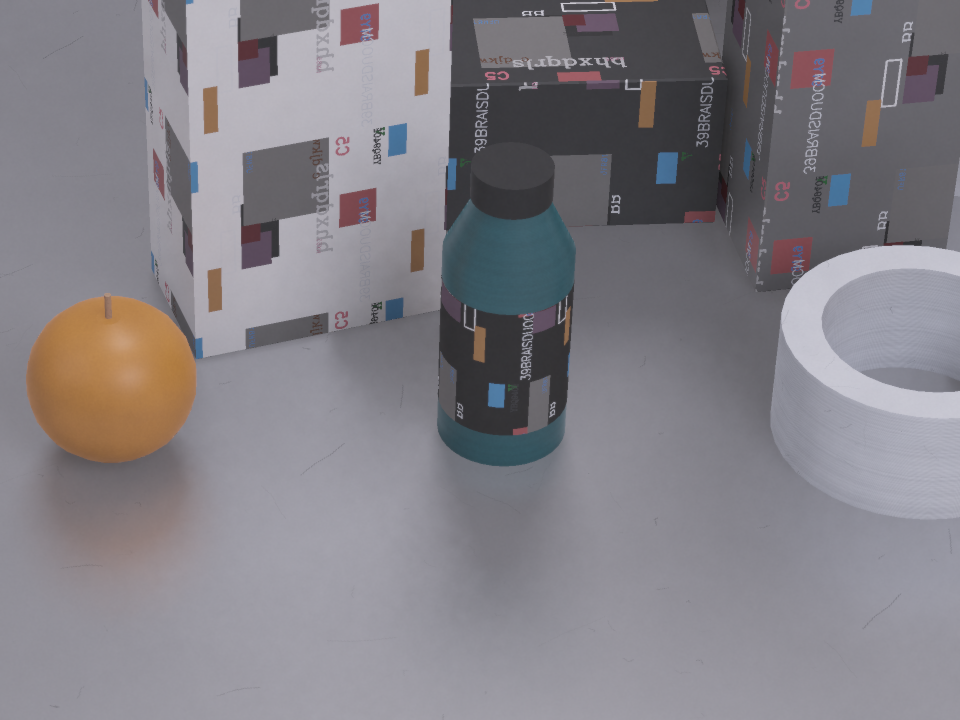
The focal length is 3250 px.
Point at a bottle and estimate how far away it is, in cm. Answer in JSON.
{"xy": [506, 312], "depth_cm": 116.9}
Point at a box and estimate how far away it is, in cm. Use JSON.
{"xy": [593, 103], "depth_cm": 129.8}
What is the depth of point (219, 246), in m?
1.229
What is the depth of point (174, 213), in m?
1.243
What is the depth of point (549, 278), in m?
1.166
